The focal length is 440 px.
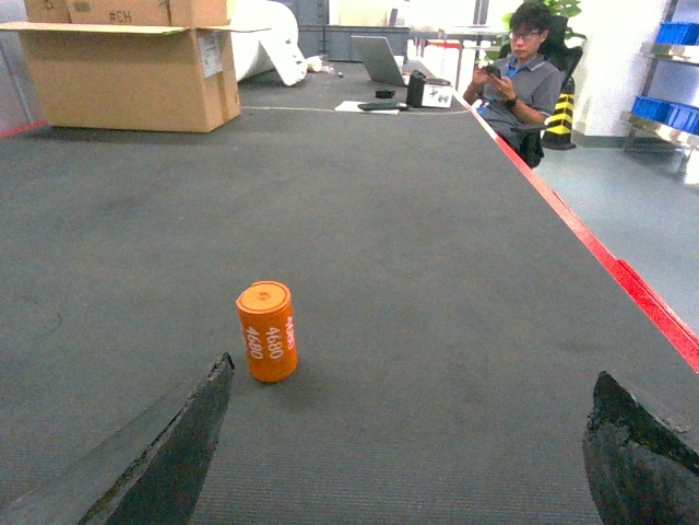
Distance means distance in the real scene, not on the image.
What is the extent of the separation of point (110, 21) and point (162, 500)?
1339mm

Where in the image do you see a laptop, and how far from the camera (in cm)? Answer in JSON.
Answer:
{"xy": [382, 60], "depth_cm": 193.3}

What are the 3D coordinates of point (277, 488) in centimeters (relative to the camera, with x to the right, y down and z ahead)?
(-5.8, 15.5, 31.5)

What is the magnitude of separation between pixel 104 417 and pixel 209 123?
975 mm

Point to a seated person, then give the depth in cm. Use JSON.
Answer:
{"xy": [524, 77], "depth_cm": 228.7}

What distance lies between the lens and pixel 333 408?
375 millimetres

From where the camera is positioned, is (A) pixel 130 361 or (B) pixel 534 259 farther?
(B) pixel 534 259

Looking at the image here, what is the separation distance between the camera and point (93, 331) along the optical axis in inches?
17.88

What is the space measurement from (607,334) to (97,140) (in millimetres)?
1188

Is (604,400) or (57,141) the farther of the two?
(57,141)

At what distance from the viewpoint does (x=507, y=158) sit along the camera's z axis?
103.7 centimetres

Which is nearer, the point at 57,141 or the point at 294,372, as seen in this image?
the point at 294,372

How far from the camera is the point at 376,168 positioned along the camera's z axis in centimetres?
94.8

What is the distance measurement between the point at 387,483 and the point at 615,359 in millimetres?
271

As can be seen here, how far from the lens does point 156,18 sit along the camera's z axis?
1065 mm

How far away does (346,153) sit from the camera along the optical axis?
1039mm

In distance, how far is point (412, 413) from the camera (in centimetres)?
37.3

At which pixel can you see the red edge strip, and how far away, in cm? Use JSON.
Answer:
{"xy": [612, 268], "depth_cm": 59.9}

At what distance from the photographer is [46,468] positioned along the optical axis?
32.2 cm

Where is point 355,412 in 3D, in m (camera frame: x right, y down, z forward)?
(-0.002, 0.119, 0.372)
